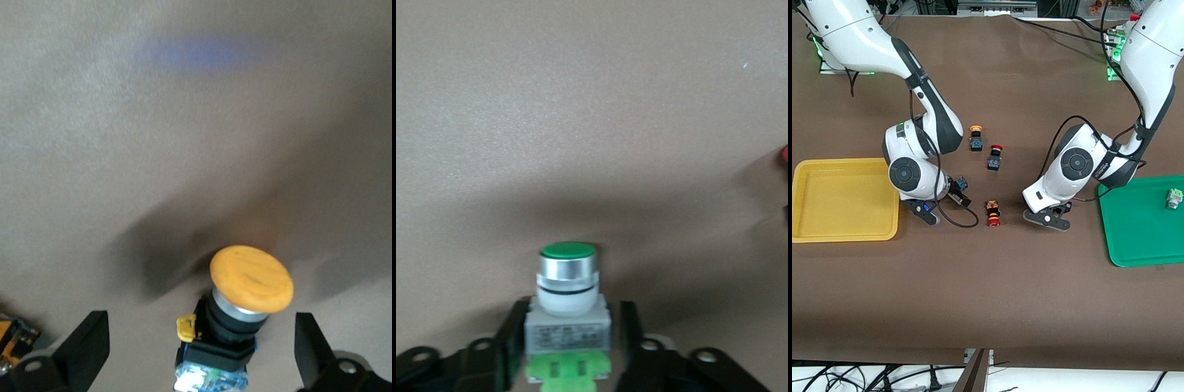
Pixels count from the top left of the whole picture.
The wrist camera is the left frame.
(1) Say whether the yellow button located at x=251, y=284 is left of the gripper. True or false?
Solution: False.
